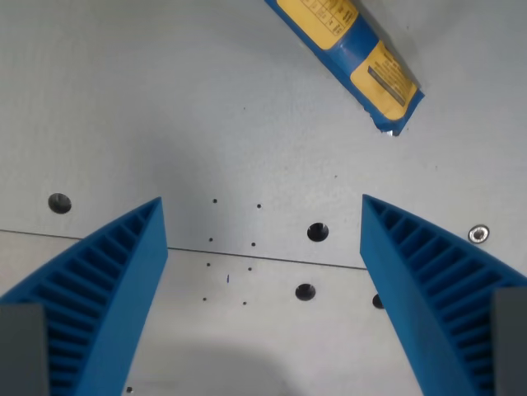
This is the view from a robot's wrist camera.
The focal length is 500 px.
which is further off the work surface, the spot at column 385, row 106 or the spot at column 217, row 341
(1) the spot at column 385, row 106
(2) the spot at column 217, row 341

(1) the spot at column 385, row 106

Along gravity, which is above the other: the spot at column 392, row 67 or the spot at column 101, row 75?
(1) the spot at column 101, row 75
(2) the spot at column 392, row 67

(2) the spot at column 392, row 67

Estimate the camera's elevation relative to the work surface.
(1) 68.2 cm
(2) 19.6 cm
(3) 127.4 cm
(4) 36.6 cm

(4) 36.6 cm

